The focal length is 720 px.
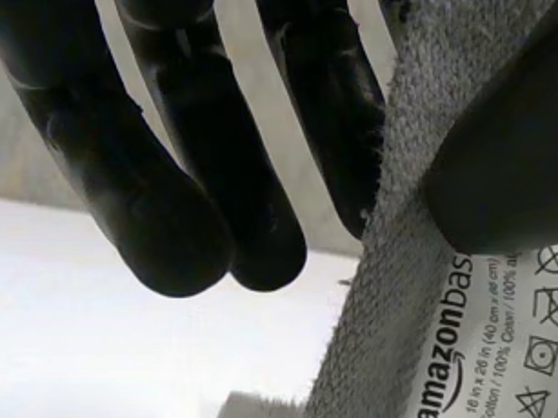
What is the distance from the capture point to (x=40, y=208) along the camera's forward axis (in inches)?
26.34

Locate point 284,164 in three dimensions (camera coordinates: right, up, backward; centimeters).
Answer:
(0.7, 4.0, -68.1)

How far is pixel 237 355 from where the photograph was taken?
441mm

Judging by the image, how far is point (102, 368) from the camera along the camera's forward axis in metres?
0.392

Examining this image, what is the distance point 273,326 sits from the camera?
1.636ft

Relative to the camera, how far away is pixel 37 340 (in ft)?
1.348

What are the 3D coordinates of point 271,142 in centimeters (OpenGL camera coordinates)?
(-0.5, 6.0, -67.6)

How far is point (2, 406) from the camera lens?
1.121 ft

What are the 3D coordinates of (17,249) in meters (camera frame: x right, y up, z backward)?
(-0.188, -0.032, -0.551)

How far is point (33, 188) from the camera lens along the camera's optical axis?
673 millimetres

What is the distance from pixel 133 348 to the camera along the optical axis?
0.423 meters

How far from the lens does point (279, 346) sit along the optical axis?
466mm

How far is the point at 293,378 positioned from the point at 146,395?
3.66 inches
